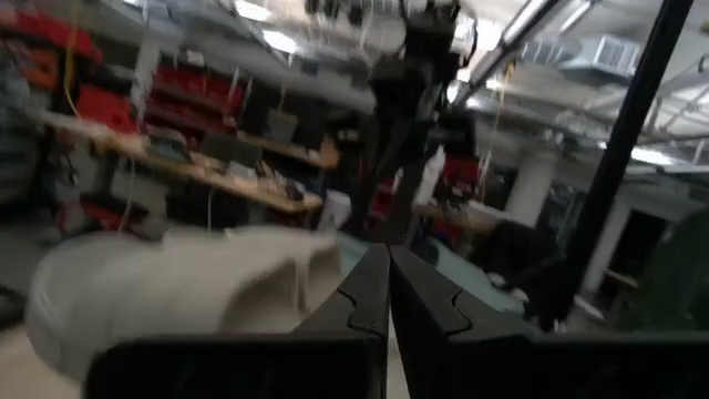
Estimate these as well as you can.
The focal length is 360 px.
What is the distance between the camera and the point at x=565, y=251? Answer in metres.
0.72
Tell me the distance from the viewpoint to the point at x=490, y=98. Answer in metres.
4.74
Length of the straight line joining the point at x=487, y=104 and the point at x=561, y=60? Answer in metres.
1.23
In this picture, how far from the camera is the point at x=487, y=104? Answer in metres.
4.76
How far off is the point at x=490, y=98 from the point at x=33, y=30? Answer in metres.
4.56
Looking at this photo, what's the depth of the point at x=561, y=60? Answer in metres.
3.57
Give the depth of the point at x=435, y=207 relative to the camera. Answer in metres.
2.58
What's the camera's distance to the point at x=33, y=30? Answer in metres.
2.21
